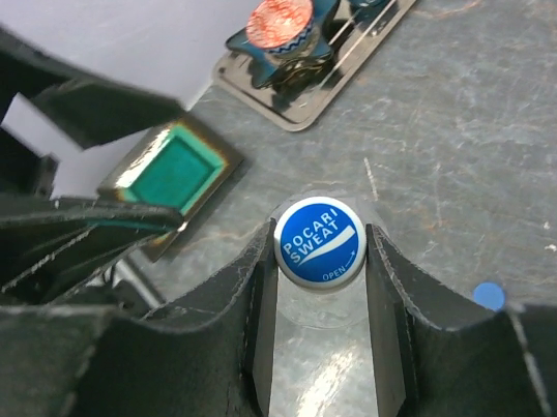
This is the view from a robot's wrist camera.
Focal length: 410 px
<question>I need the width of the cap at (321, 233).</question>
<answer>2.9 centimetres</answer>
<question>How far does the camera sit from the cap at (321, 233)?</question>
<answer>12.6 centimetres</answer>
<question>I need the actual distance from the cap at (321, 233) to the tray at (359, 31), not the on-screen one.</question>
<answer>60.4 centimetres</answer>
